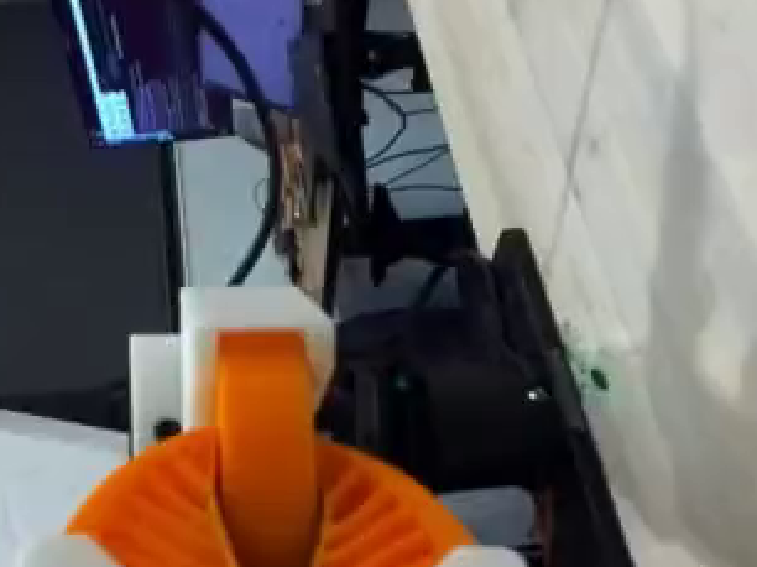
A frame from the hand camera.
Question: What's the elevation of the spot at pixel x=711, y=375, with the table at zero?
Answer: 0.0 cm.

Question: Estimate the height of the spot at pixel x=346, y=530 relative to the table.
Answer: 15.0 cm.

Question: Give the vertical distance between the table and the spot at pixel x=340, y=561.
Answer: 15.3 cm.

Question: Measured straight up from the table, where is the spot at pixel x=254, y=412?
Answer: 16.2 cm.

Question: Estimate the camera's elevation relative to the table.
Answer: 16.9 cm.

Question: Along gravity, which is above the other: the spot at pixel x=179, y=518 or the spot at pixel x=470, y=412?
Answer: The spot at pixel x=179, y=518.

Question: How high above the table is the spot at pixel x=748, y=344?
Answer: 0.0 cm.

